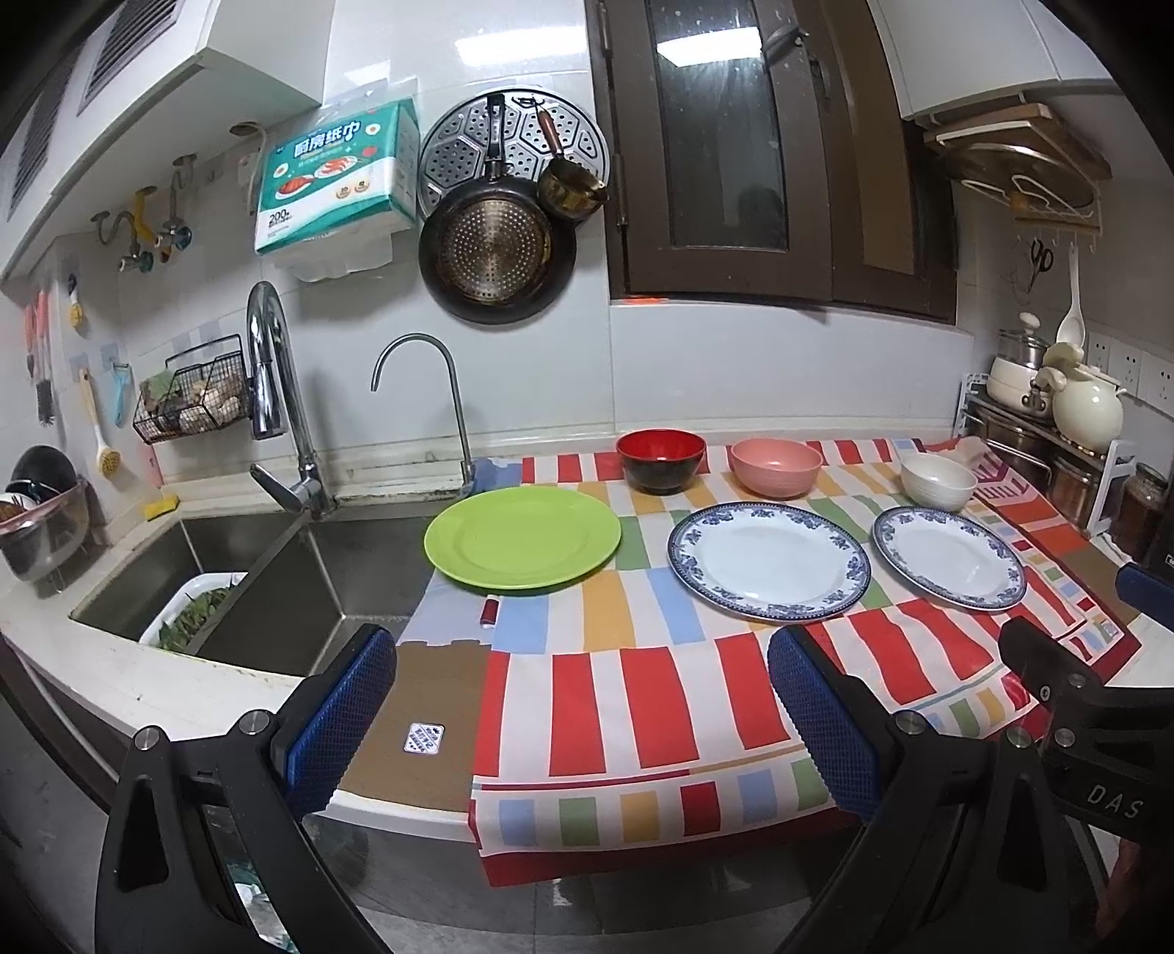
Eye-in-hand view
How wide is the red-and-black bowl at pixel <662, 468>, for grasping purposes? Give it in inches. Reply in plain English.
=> For the red-and-black bowl at pixel <662, 468>, the width is 4 in.
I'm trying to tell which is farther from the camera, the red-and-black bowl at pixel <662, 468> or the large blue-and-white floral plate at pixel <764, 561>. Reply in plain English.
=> Seen from the camera, of the red-and-black bowl at pixel <662, 468> and the large blue-and-white floral plate at pixel <764, 561> the further one is the red-and-black bowl.
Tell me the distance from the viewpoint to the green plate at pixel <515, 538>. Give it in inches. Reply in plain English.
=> From the viewpoint of this photo, the green plate at pixel <515, 538> is 19 in away.
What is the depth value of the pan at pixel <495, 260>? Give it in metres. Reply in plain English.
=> The distance between the lens and the pan at pixel <495, 260> is 0.52 m.
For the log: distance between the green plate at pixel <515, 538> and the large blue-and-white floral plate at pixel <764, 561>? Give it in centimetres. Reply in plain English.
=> Measured in 3D, the distance from the green plate at pixel <515, 538> to the large blue-and-white floral plate at pixel <764, 561> is 26 cm.
